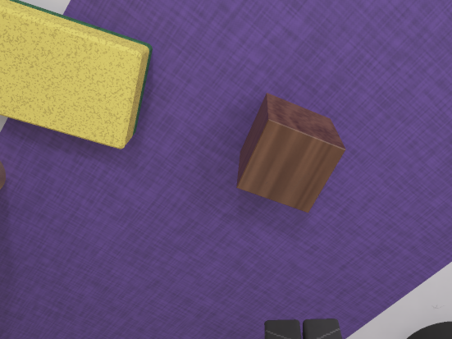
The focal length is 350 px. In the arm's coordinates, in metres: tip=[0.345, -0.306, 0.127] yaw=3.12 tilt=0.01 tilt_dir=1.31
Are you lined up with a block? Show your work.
Block: at (289, 153)
Going straight down, the gripper lands at: (280, 157)
Gap right in the picture ~ 0.005 m
Gap up in the picture ~ 0.002 m
Picture right, in the arm's axes = (cos(yaw), sin(yaw)) = (cos(3.12), sin(3.12)) = (-1.000, 0.022)
Picture up, in the arm's axes = (-sin(yaw), cos(yaw)) = (-0.022, -1.000)
Move = gap right * picture right + gap up * picture up = 0.005 * (-1.000, 0.022) + 0.002 * (-0.022, -1.000) = (-0.005, -0.002) m
Target = tip + move = (0.345, -0.306) + (-0.005, -0.002) = (0.340, -0.308) m
Length of the move = sqrt((-0.005)**2 + (-0.002)**2) = 0.005 m
Lined up (within 0.02 m)? 0.005 < 0.02, so yes
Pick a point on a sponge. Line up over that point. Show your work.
Sponge: at (70, 74)
Going straight down, the gripper lands at: (280, 157)
Gap right in the picture ~ -0.114 m
Gap up in the picture ~ 0.043 m
Picture right, in the arm's axes = (cos(yaw), sin(yaw)) = (cos(3.12), sin(3.12)) = (-1.000, 0.022)
Picture up, in the arm's axes = (-sin(yaw), cos(yaw)) = (-0.022, -1.000)
Move = gap right * picture right + gap up * picture up = -0.114 * (-1.000, 0.022) + 0.043 * (-0.022, -1.000) = (0.113, -0.046) m
Target = tip + move = (0.345, -0.306) + (0.113, -0.046) = (0.458, -0.352) m
Length of the move = sqrt(0.113**2 + (-0.046)**2) = 0.122 m
Lined up already (within 0.02 m)? 0.122 >= 0.02, so no
